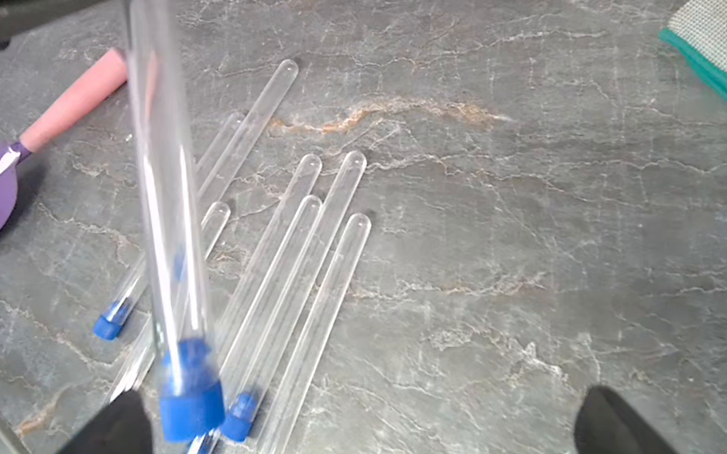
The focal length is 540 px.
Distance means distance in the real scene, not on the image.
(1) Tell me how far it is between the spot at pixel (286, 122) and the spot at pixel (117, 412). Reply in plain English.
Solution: A straight line from the spot at pixel (286, 122) to the spot at pixel (117, 412) would be 11.2 in long.
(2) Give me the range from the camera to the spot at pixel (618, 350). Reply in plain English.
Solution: Seen from the camera, the spot at pixel (618, 350) lies at a depth of 10.2 in.
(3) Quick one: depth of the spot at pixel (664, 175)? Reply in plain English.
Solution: The depth at the spot at pixel (664, 175) is 10.4 in.
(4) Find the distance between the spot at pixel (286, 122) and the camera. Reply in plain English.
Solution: Measured from the camera, the spot at pixel (286, 122) is 14.2 in away.
